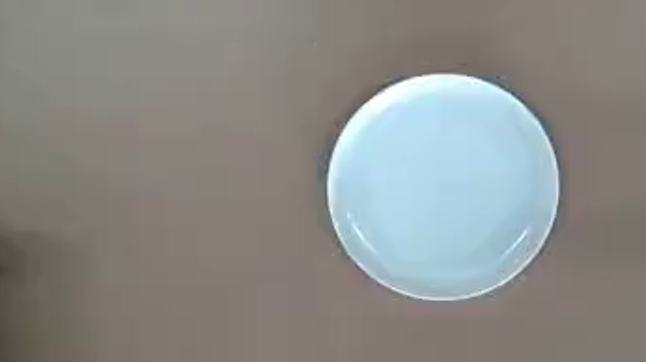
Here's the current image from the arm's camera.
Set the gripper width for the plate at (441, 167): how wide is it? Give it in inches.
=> Roughly 7.4 inches.
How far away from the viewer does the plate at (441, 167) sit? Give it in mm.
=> It's about 594 millimeters away.
